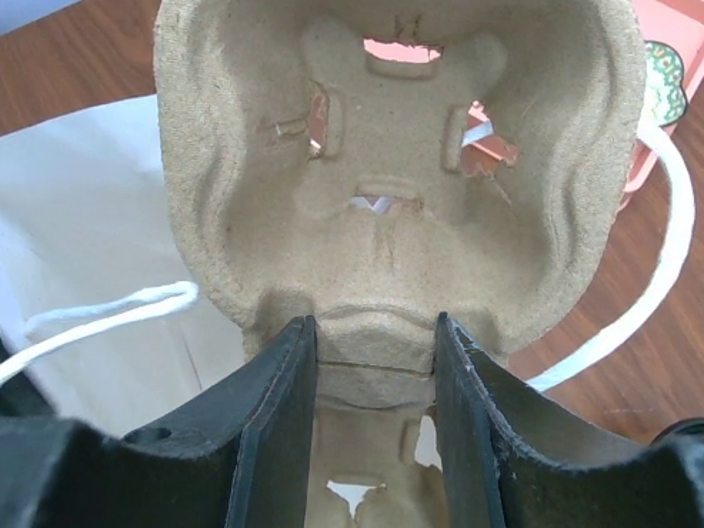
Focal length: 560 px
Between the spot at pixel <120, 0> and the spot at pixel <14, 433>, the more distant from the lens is the spot at pixel <120, 0>.
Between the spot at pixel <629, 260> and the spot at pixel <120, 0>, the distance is 528 millimeters.
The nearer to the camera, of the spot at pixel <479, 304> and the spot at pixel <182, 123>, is the spot at pixel <182, 123>.
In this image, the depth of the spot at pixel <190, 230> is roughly 134 millimeters.
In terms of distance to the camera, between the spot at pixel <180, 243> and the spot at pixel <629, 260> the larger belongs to the spot at pixel <629, 260>.
